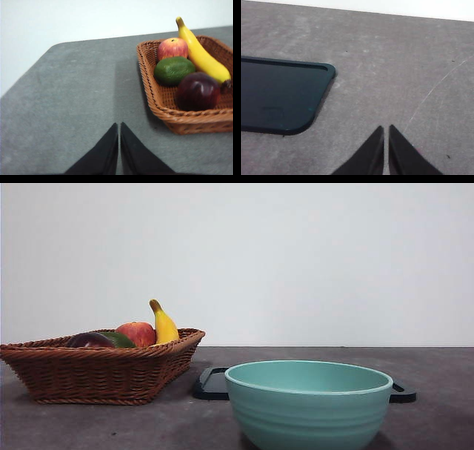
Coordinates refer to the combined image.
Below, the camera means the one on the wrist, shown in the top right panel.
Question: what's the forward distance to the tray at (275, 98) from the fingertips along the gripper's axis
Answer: About 176 mm along the axis.

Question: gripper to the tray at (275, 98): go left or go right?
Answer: The tray at (275, 98)? left.

